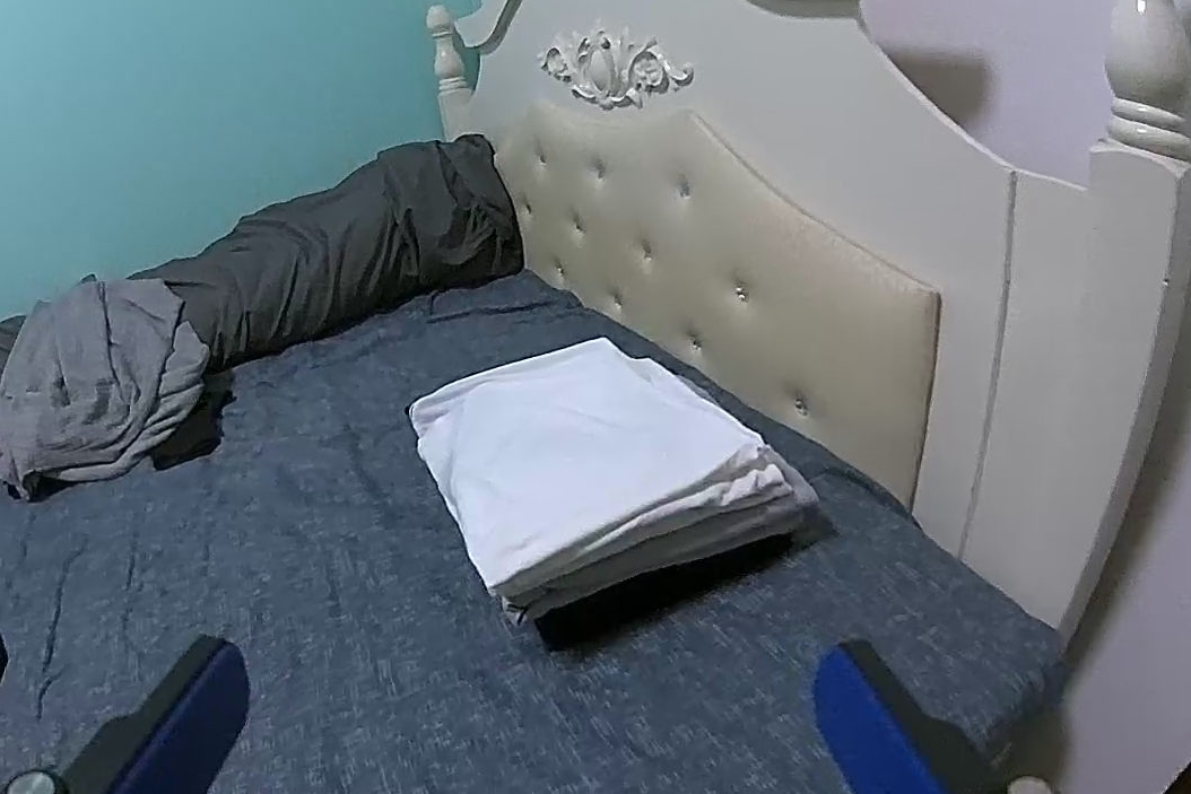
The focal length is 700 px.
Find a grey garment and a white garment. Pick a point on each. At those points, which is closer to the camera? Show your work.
Grey garment: at (102, 369), depth: about 98.4 cm
White garment: at (573, 455), depth: about 54.0 cm
Depths: 54.0 < 98.4
Closer to the camera: white garment
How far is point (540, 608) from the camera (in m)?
0.492
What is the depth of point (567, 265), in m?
1.070
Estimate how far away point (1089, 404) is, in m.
0.345
